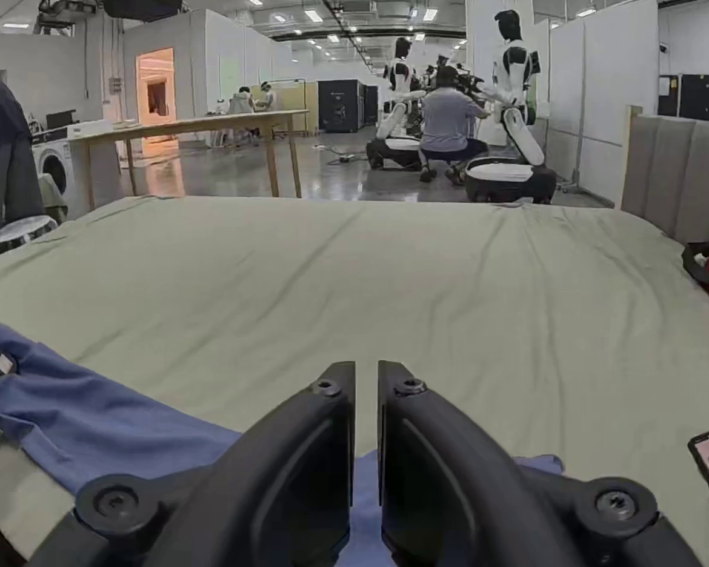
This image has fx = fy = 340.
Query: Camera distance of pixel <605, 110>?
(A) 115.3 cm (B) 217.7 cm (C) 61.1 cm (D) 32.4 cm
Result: (B) 217.7 cm
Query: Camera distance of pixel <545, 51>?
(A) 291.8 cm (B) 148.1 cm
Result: (A) 291.8 cm
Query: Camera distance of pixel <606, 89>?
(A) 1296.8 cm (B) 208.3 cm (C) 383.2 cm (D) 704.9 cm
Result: (B) 208.3 cm
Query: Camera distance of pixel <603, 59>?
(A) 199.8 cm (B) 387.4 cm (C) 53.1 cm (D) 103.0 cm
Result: (A) 199.8 cm
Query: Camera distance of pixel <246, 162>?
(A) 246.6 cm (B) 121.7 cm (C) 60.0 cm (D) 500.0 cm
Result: (D) 500.0 cm
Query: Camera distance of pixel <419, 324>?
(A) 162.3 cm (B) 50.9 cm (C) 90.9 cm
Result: (B) 50.9 cm
